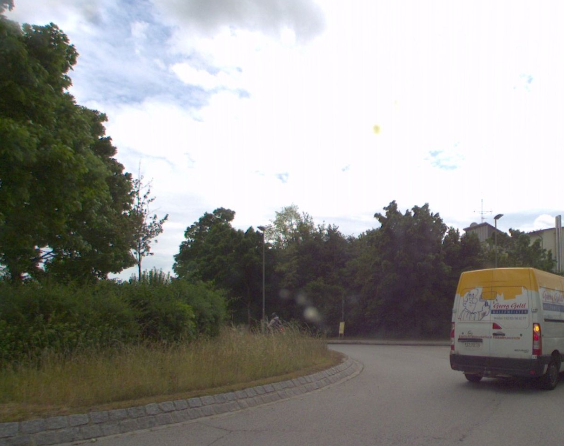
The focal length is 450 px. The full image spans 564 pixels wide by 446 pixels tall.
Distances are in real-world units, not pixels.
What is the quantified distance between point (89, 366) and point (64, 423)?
9.57ft

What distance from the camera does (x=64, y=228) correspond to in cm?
1111

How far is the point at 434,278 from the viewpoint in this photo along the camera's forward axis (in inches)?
1086

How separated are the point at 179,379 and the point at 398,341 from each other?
22.1 m

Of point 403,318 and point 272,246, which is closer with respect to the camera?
point 403,318

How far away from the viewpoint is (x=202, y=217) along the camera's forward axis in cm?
5208

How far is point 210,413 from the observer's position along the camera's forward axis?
6641 mm

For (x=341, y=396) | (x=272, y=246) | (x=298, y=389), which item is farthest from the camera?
(x=272, y=246)

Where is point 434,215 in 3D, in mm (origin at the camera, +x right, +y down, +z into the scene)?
(10103, -625, 29037)

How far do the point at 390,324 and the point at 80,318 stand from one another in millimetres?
24183

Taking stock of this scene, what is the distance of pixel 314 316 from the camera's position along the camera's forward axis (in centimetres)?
3356

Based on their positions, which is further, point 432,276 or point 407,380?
point 432,276

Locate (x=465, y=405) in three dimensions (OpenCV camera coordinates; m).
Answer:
(2.94, 2.86, 6.54)

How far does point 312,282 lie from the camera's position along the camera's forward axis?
3568cm

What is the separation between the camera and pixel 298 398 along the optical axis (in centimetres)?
750

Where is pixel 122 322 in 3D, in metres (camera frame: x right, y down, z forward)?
(-3.37, 2.20, 10.71)

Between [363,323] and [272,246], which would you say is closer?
[363,323]

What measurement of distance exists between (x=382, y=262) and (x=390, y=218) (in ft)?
10.8

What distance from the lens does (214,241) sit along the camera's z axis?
1587 inches

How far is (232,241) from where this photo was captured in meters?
37.2

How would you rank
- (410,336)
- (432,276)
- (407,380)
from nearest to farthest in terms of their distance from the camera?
1. (407,380)
2. (432,276)
3. (410,336)

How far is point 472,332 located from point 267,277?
31133 mm

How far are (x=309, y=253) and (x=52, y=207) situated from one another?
28.8 meters
